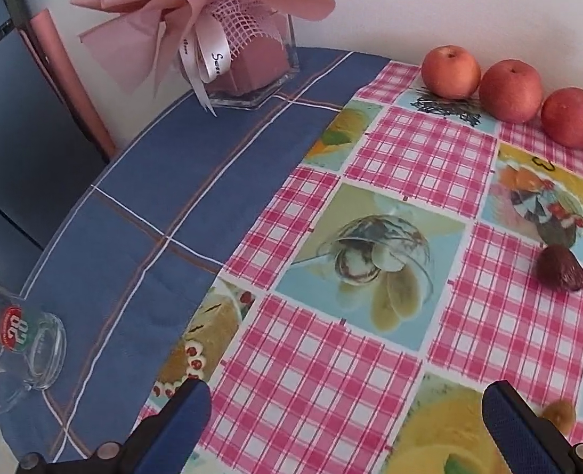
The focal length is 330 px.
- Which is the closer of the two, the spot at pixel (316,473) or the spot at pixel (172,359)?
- The spot at pixel (316,473)
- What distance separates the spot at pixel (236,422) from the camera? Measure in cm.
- 19.4 cm
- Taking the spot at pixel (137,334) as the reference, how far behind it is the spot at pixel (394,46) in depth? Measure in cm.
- 15.7 cm
